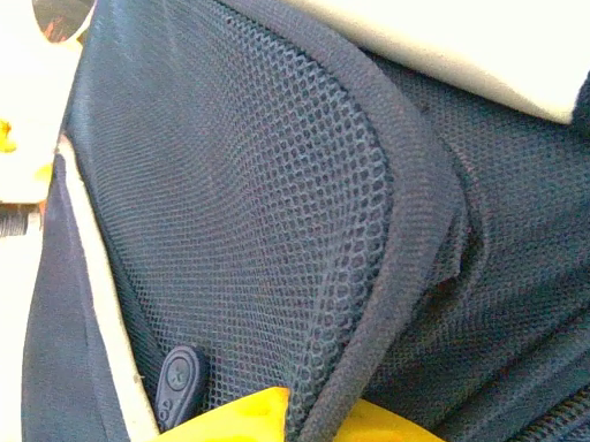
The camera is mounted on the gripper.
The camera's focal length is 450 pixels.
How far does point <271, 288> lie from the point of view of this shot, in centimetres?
9.4 cm
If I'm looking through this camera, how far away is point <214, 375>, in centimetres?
10.6 cm
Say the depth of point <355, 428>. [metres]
0.072 m
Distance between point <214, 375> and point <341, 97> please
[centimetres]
6.9 cm
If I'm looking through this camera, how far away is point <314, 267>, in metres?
0.083 m
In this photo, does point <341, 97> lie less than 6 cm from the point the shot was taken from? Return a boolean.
False
